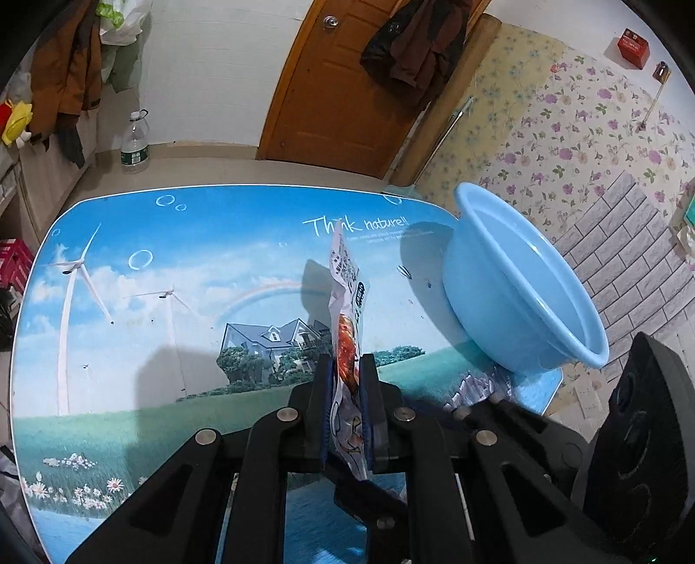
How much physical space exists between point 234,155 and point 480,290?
1.506 meters

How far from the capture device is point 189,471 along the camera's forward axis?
0.168 feet

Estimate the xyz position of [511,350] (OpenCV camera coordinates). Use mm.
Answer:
(142, 49, 193)

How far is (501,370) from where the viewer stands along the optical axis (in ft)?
0.759

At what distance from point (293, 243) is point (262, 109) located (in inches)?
52.69

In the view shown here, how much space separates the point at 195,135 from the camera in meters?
1.068

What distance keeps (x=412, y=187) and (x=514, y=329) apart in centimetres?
144.4

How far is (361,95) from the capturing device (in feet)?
3.923

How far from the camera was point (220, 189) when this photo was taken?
0.791ft

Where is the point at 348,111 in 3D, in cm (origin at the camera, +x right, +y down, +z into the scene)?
(1.2, -104.6, 126.8)

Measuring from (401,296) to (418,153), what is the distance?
156.5 centimetres

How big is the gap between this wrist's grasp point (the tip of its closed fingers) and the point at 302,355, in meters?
0.047

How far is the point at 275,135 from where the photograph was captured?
1255 millimetres

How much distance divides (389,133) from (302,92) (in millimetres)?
637

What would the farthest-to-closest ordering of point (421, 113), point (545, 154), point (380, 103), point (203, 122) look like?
point (421, 113) → point (380, 103) → point (203, 122) → point (545, 154)

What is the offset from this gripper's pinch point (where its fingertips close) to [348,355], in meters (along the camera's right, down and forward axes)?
(0.001, -0.005, -0.004)

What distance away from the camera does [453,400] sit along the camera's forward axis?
18.8cm

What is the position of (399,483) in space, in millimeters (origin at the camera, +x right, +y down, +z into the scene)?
(33, 118, 133)

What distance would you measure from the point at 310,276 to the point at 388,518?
0.178 m

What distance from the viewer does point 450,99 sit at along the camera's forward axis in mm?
1160

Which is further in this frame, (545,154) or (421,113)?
(421,113)

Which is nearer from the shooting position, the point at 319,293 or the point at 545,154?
the point at 319,293

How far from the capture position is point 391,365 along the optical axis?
0.188 metres

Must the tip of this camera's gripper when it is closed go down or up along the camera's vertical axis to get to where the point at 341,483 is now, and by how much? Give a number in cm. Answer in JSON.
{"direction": "down", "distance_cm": 5.3}

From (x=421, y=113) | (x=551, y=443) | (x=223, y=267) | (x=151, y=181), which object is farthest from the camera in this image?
(x=421, y=113)

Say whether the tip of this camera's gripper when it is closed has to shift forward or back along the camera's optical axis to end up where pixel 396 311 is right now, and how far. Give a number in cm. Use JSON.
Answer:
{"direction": "forward", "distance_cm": 9.5}

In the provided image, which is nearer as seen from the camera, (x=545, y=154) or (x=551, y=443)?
(x=551, y=443)
